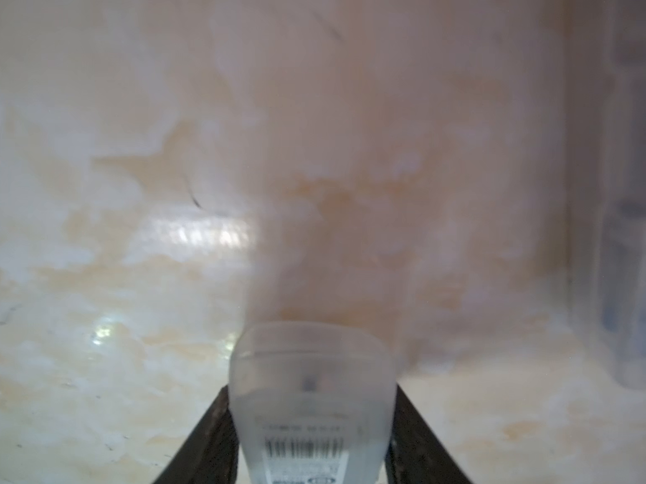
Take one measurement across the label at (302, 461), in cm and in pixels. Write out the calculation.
Physical span ≈ 2.2 cm
Opposite edges: (264, 461), (347, 461)
Apparent span = 347 - 264 = 83 px
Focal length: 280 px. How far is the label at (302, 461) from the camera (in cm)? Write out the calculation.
Distance = focal length × physical span / apparent span = 280 × 2.2 / 83 = 7.4 cm
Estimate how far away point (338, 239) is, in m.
0.075
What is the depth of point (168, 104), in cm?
6.1
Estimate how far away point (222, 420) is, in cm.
7.8
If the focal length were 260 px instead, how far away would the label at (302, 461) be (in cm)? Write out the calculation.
Distance = focal length × physical span / apparent span = 260 × 2.2 / 83 = 6.9 cm
